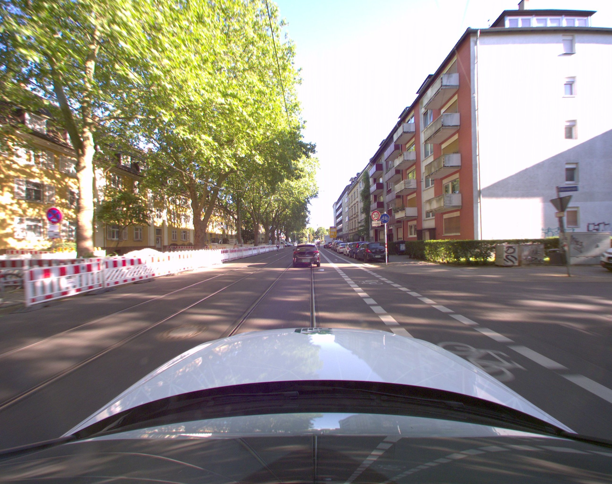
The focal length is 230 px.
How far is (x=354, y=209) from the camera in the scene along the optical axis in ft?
183

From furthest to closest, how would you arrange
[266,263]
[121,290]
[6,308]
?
[266,263], [121,290], [6,308]

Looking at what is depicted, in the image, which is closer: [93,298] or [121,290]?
[93,298]

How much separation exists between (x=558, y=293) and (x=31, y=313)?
44.2ft

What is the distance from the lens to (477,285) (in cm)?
743

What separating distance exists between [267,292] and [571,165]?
68.1 feet

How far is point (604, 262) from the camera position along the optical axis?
9664mm

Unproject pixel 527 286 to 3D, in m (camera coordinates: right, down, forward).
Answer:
(6.87, 1.43, 7.24)

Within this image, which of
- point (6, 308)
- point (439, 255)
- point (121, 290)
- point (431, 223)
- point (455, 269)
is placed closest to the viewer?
point (6, 308)

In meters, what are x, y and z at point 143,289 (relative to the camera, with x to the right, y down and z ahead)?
(-5.76, 1.65, 7.90)

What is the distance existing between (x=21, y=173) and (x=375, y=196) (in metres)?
38.6

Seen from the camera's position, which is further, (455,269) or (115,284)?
(455,269)

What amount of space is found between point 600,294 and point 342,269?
8.61 metres

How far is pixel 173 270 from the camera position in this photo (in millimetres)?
12006

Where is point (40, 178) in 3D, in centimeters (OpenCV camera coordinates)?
(-2214, -504, 1881)

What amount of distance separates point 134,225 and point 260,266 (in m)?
20.4

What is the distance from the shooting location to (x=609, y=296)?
234 inches

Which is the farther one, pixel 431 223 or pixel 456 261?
pixel 431 223

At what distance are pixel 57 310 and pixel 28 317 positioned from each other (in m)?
0.55

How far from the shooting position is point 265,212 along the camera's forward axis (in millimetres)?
55982

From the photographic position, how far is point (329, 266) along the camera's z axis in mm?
13764

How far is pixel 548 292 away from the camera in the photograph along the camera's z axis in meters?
6.48

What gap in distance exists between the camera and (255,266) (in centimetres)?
1504
